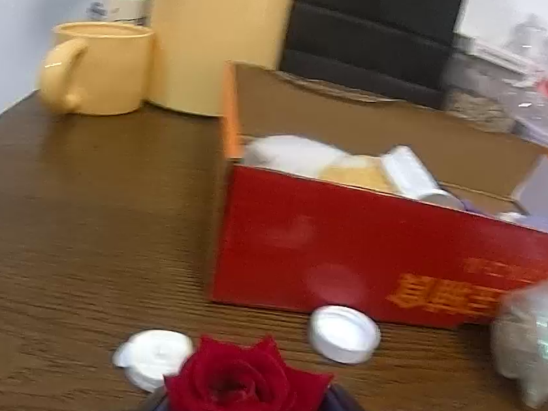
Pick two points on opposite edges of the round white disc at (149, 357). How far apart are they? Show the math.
Physical size ~ 2.8 cm
Endpoints: (127, 379), (176, 331)
Size in pixels = sqrt((176 - 127)**2 + (379 - 331)**2) = 69 px
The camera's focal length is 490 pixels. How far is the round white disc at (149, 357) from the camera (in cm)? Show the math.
Depth = focal length * physical size / size in pixels = 490 * 2.8 / 69 = 19.9 cm
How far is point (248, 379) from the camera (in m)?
0.136
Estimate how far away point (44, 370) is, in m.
0.177
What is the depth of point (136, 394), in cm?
17.8
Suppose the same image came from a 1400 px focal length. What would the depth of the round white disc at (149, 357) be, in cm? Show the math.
Depth = focal length * physical size / size in pixels = 1400 * 2.8 / 69 = 56.8 cm
